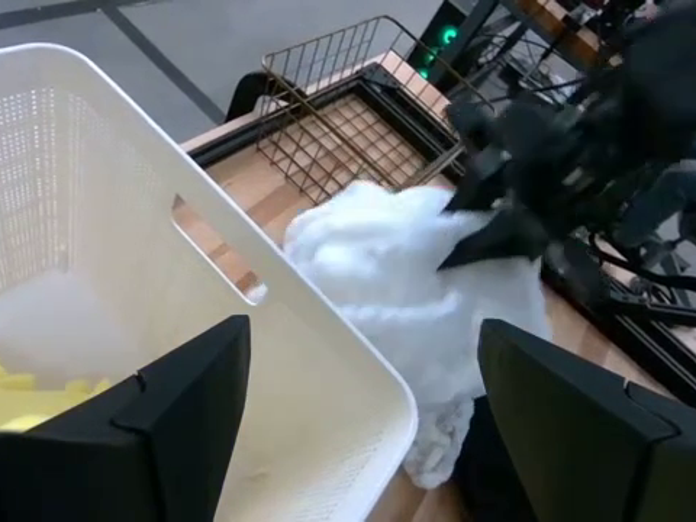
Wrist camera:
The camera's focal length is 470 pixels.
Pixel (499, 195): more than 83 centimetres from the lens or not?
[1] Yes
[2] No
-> 2
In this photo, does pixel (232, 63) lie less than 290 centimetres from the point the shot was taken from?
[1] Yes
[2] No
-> 1
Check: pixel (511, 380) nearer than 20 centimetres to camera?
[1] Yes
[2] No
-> 1
